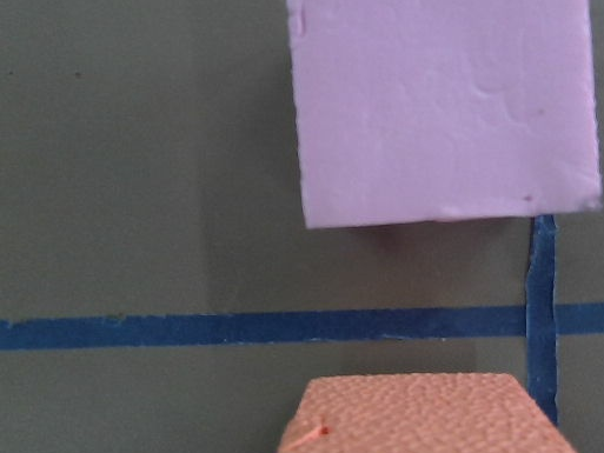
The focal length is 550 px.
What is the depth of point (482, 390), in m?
0.137
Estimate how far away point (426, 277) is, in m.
0.172
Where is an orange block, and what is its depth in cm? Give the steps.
Pixel: (378, 430)
Edges: (286, 430), (556, 430)
Span in the image = 556 - 286 = 270 px
True span ~ 5.7 cm
Depth = focal length * true span / span in the image = 550 * 5.7 / 270 = 11.6 cm
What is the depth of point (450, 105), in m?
0.112
